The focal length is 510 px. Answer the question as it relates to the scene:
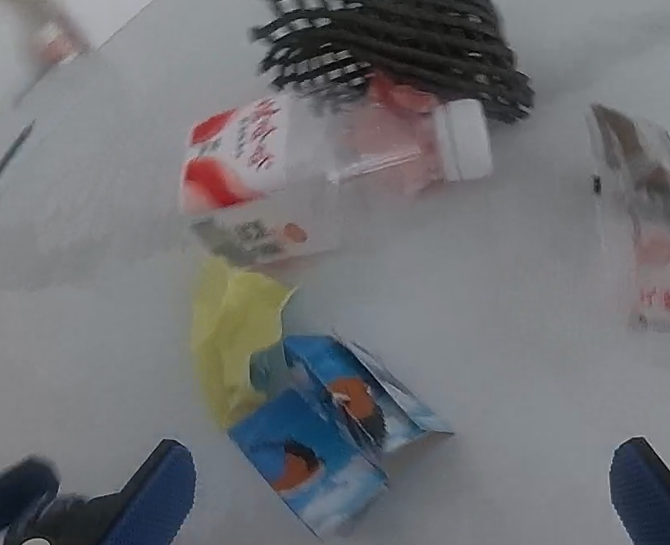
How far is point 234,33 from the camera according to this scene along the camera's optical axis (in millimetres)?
362

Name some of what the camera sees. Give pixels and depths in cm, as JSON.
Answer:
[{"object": "blue printed carton", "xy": [334, 440], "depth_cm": 16.5}]

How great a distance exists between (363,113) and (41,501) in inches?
7.95

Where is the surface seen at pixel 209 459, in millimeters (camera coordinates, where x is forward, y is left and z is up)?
(198, 54, -77)

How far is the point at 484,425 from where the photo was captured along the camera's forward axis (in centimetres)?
16.5

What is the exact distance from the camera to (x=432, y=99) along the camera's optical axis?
0.667 ft

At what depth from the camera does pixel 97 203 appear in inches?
12.50

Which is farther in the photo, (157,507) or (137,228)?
(137,228)

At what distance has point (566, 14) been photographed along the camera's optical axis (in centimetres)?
25.0

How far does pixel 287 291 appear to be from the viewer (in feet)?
0.687

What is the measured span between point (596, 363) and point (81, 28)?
21.92 inches

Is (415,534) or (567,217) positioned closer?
(415,534)

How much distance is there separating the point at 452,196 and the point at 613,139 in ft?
0.246

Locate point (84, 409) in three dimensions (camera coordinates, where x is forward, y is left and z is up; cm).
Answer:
(23.7, 13.4, -6.9)

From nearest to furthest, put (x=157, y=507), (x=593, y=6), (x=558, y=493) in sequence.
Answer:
1. (x=157, y=507)
2. (x=558, y=493)
3. (x=593, y=6)

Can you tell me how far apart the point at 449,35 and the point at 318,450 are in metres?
0.167

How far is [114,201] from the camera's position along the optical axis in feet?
1.017

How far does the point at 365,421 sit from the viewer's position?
141 millimetres
